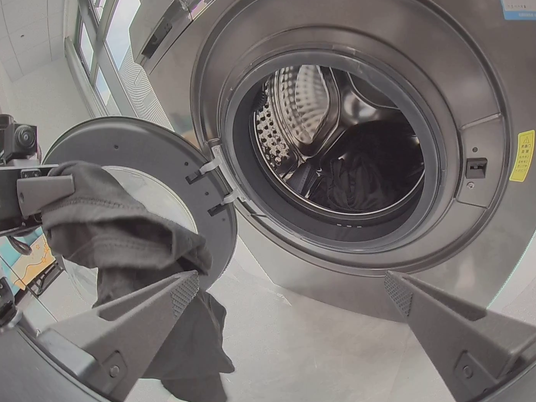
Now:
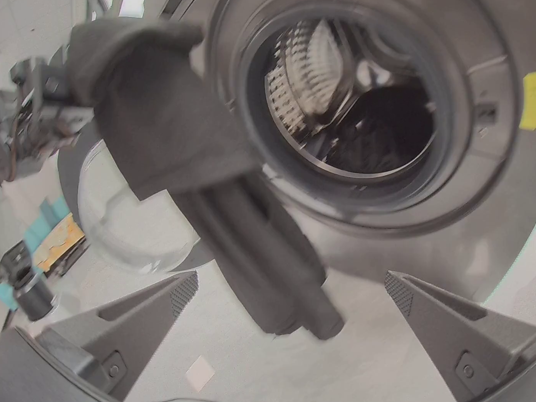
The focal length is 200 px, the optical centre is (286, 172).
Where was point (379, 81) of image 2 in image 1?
[366, 114]
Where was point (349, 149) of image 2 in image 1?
[335, 185]
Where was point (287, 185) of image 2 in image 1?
[272, 223]
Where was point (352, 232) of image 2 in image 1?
[338, 270]
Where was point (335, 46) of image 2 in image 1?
[322, 77]
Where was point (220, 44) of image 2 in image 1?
[208, 79]
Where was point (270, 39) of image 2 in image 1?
[261, 81]
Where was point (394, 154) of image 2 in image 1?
[380, 192]
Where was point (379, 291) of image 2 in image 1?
[365, 321]
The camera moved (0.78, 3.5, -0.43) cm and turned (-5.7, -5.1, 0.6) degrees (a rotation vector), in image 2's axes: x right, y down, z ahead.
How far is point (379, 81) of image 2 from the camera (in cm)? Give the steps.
Match in image 1: (366, 114)
Lens distortion: too large to triangulate
Depth by eye ≈ 42.2 cm
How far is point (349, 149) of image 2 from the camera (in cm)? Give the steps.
Match in image 1: (335, 185)
Lens distortion: small
With the camera's turn undone = (335, 185) rotated by (5.7, 5.1, -0.6) degrees = (354, 165)
Shift in y = 165 - 149 = 16 px
Pixels from centre = 165 - 172 = -7 px
Depth = (focal length · move down - pixels from centre · move ahead) / shift = (200 · 3.5 - (-7) · (-0.43)) / 16 = (700 - 3.01) / 16 = 696.99 / 16 = 43.6 cm
